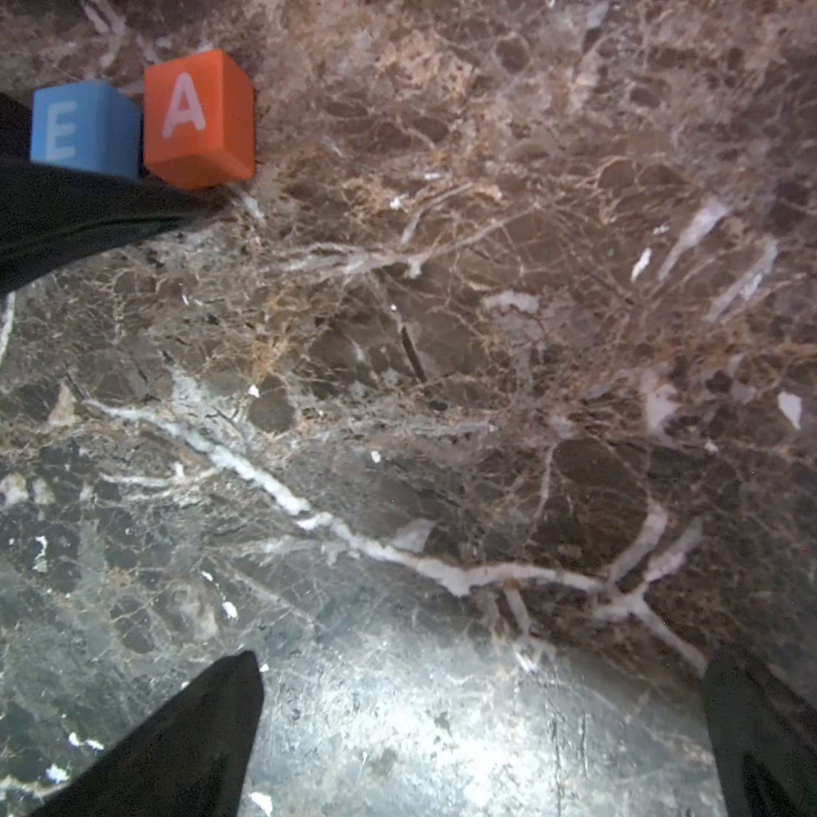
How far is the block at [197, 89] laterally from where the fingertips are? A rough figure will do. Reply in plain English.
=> Compared with the fingertips, the block at [197, 89] sits off to the side by 9 centimetres to the left.
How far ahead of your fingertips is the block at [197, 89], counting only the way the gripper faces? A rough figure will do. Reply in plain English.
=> The approach-axis offset between the TCP and the block at [197, 89] is 10 centimetres.
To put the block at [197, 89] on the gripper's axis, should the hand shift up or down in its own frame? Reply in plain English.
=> In the end effector's frame, the vertical direction toward the block at [197, 89] is up.
